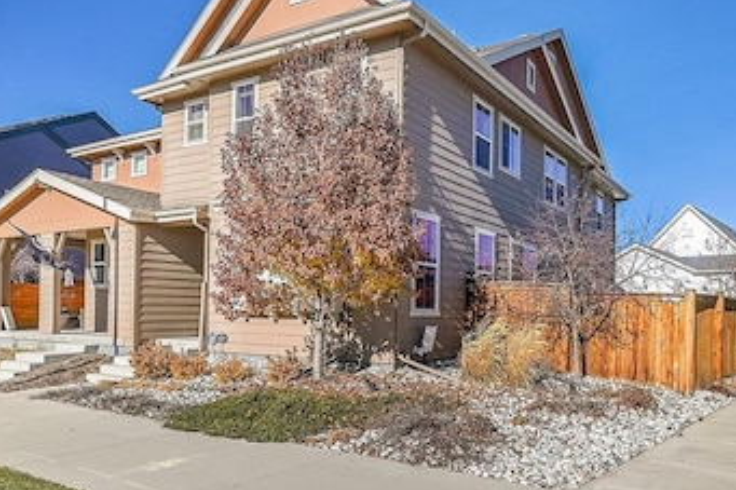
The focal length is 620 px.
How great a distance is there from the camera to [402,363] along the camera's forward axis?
11573 millimetres

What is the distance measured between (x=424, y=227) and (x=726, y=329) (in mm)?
7210

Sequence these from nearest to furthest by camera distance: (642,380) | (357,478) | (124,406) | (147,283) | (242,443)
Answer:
(357,478), (242,443), (124,406), (642,380), (147,283)

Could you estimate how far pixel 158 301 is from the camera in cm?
1425

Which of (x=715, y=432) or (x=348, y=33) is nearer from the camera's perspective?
(x=715, y=432)

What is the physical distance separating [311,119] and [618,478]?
711 centimetres

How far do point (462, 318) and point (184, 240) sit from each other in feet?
22.1

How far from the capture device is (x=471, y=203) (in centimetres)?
1426

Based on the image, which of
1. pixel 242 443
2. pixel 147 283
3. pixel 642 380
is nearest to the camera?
pixel 242 443

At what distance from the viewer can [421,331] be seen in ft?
41.0

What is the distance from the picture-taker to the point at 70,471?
6168mm

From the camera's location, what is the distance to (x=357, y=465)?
6.31 meters

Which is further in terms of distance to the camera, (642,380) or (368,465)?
(642,380)

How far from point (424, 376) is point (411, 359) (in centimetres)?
91

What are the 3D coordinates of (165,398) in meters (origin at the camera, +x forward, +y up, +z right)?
(10.05, -2.49, -3.24)

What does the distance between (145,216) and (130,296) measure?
5.73 feet

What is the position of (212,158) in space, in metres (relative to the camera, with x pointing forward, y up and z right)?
(14.35, 1.84, -3.39)

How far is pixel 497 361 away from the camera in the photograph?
1014 cm

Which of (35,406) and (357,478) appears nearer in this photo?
(357,478)

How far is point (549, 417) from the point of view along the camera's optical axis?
26.3 ft

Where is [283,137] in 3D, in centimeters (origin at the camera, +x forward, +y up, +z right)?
(1047, 170, -133)

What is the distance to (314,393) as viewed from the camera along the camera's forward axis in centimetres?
902

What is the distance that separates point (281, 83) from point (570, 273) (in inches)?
239
